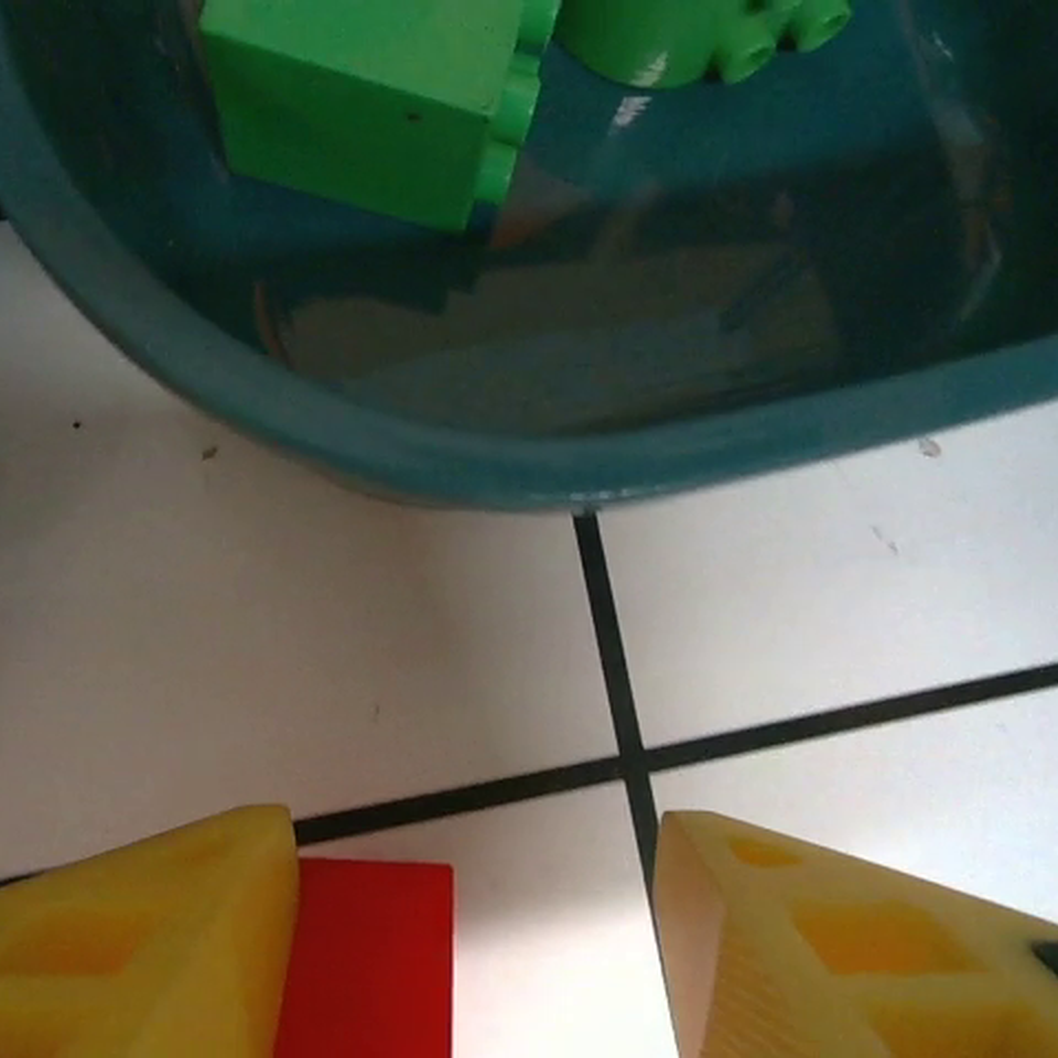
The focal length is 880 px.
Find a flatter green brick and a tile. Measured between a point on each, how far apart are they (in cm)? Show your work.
Flatter green brick: pixel (391, 109), depth ≈ 11.1 cm
Tile: pixel (968, 552), depth ≈ 14.5 cm
Gap in the image plane ≈ 11.0 cm
Depth gap = 14.5 − 11.1 = 3.4 cm
Total distance = √(gap in the image plane² + depth gap²) = √(11.0² + 3.4²) = 11.5 cm
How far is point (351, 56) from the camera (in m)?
0.11
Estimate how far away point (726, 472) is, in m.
0.07
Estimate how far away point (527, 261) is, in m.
0.14
